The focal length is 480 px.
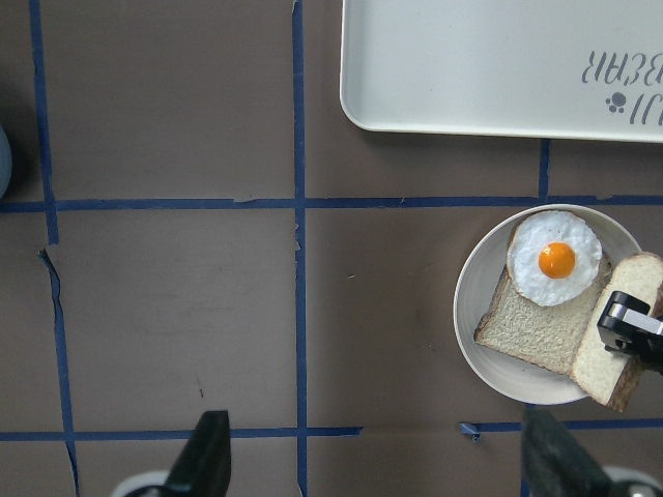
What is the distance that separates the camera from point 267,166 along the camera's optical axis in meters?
0.463

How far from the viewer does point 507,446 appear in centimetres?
50.9

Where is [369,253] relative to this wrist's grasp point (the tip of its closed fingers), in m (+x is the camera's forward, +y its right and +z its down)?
(0.317, 0.022, -0.055)

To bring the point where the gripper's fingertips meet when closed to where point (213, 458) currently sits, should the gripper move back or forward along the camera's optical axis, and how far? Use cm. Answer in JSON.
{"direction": "back", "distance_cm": 3.3}

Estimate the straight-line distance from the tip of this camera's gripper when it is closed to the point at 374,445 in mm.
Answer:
376

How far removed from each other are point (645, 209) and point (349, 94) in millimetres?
317

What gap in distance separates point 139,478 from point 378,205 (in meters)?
0.378

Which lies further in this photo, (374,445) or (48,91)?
(374,445)

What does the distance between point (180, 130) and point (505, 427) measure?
0.445 m

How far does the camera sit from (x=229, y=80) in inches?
17.76

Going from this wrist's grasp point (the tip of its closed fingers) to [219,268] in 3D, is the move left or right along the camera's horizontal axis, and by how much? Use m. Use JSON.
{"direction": "left", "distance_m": 0.126}

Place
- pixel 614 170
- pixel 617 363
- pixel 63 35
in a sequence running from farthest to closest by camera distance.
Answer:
1. pixel 614 170
2. pixel 63 35
3. pixel 617 363

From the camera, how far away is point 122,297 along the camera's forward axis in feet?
1.561

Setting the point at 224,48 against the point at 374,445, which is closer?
the point at 224,48

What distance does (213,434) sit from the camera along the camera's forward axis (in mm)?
130

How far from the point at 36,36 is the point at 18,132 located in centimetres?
8.9

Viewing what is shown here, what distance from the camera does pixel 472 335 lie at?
0.478 metres

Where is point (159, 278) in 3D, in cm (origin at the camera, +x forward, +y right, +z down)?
(47.4, -17.3, 2.7)

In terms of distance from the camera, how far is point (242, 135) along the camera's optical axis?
458 mm

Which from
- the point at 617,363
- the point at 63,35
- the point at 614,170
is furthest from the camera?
the point at 614,170

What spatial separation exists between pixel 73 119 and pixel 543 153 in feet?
1.481

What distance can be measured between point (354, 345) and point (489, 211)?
0.622 feet

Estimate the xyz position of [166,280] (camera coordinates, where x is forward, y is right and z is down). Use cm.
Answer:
(47.5, -16.6, 2.9)

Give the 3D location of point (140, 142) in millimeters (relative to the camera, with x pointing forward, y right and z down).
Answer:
(456, -184, -103)

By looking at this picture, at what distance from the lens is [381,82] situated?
1.488ft

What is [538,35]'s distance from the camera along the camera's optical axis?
0.452m

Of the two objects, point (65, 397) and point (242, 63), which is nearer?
point (242, 63)
